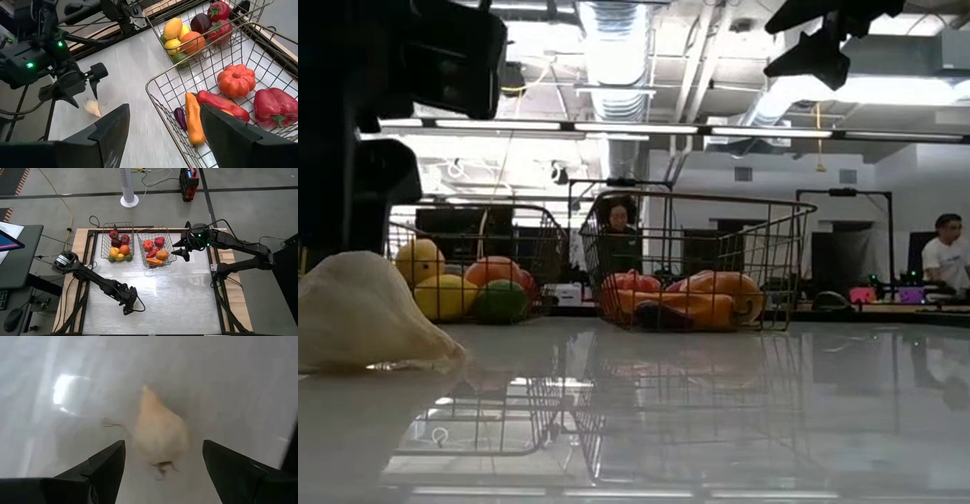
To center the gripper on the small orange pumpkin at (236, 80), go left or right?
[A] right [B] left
A

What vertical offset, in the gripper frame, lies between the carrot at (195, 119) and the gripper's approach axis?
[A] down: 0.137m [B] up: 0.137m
A

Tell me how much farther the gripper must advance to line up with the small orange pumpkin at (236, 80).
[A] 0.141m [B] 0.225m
B

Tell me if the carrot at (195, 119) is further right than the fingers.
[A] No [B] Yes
B

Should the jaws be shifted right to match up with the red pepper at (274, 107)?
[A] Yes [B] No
A

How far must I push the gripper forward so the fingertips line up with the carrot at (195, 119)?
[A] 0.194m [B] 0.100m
A

